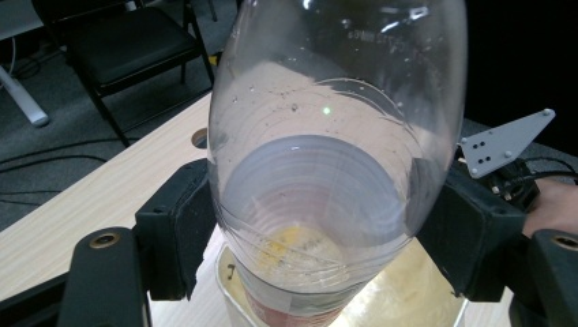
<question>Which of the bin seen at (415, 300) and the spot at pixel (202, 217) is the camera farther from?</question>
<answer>the bin seen at (415, 300)</answer>
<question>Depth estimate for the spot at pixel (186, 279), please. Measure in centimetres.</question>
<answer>7.4 cm</answer>
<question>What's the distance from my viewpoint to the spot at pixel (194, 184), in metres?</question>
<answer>0.082 m</answer>
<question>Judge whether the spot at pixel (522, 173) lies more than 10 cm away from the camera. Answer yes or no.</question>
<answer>yes</answer>
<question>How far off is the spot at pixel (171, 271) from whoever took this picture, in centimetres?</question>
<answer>7.1 cm</answer>
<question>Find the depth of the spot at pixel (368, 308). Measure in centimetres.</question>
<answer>32.2 cm</answer>
